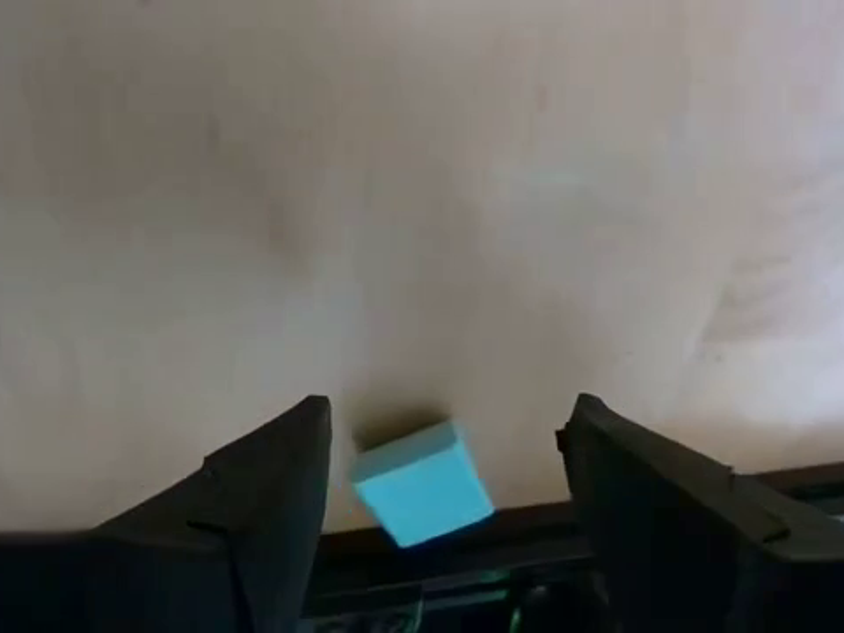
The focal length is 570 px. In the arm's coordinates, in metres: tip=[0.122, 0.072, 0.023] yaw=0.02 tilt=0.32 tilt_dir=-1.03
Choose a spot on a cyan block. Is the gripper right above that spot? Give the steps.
Cyan block: at (415, 477)
Going straight down, the gripper lands at: (422, 316)
Gap right in the image ≈ -0.003 m
Gap up in the image ≈ -0.044 m
Image right, in the arm's axes = (cos(yaw), sin(yaw)) = (cos(0.02), sin(0.02)) = (1.000, 0.020)
Image up, in the arm's axes = (-sin(yaw), cos(yaw)) = (-0.020, 1.000)
Move = gap right × image right + gap up × image up = -0.003 × (1.000, 0.020) + (-0.044) × (-0.020, 1.000) = (-0.002, -0.044) m
Target = tip + move = (0.122, 0.072) + (-0.002, -0.044) = (0.120, 0.028) m
Distance to move = √((-0.002)² + (-0.044)²) = 0.044 m
Lined up (within 0.02 m)? 0.044 ≥ 0.02, so no
